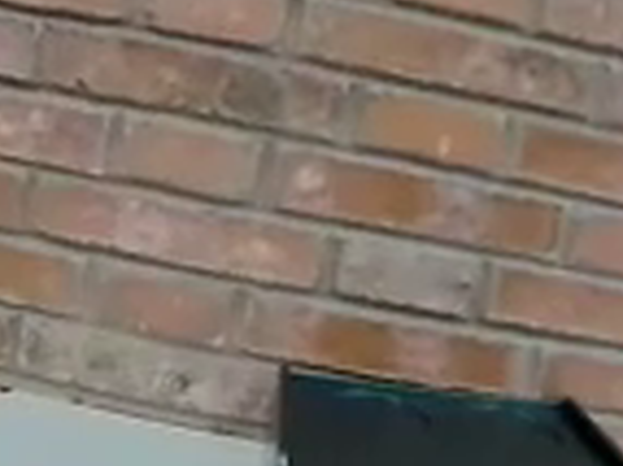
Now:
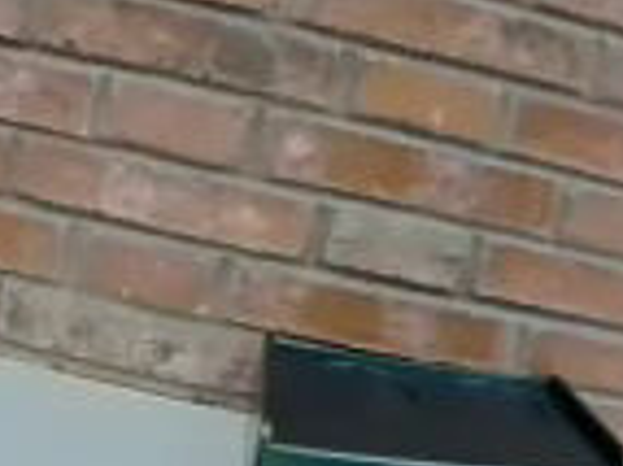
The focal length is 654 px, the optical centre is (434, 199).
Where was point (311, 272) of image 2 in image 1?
[324, 302]
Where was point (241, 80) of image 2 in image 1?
[249, 115]
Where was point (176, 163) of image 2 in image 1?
[188, 198]
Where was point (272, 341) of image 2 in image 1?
[287, 371]
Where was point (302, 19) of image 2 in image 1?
[308, 54]
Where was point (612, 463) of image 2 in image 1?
out of view
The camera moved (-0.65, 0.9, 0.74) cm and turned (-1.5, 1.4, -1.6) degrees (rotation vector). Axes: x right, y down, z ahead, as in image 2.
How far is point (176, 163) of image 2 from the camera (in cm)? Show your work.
In image 1: (188, 198)
Lens distortion: too large to triangulate
Estimated depth ≈ 48.1 cm
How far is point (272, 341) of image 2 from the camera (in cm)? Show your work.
In image 1: (287, 371)
Lens distortion: small
With the camera's turn undone = (287, 371) rotated by (1.5, -1.4, 1.6) degrees = (267, 349)
Parallax in y = 349 - 341 = 8 px, too small to triangulate
Estimated depth ≈ 48.6 cm
